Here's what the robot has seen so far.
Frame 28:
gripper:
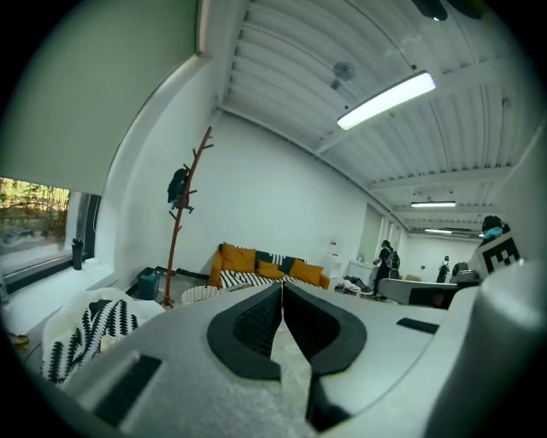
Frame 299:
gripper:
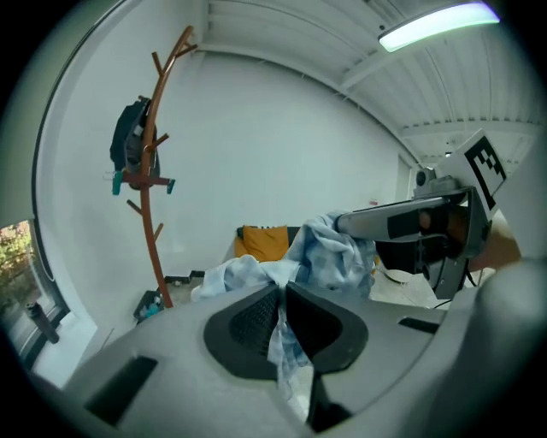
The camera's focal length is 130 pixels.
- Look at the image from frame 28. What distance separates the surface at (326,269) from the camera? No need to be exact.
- 2.4 meters
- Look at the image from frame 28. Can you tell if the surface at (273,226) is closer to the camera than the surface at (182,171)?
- Nope
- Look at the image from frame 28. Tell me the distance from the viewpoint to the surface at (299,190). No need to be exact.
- 2.3 meters
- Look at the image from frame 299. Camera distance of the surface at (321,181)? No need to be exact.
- 1.6 meters
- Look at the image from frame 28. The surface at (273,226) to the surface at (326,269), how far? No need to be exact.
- 1.4 meters
